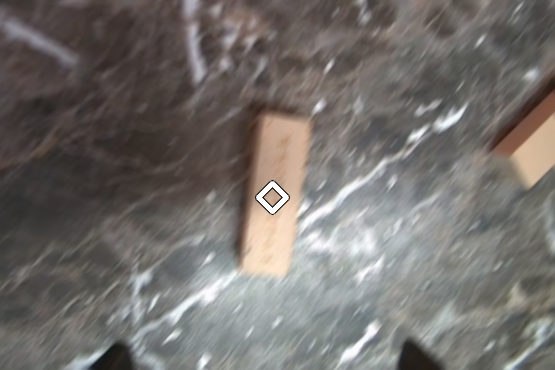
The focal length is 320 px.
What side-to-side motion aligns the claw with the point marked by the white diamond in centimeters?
right: 0.5 cm
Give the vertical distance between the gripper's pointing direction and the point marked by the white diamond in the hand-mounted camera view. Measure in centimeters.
up: 0.9 cm
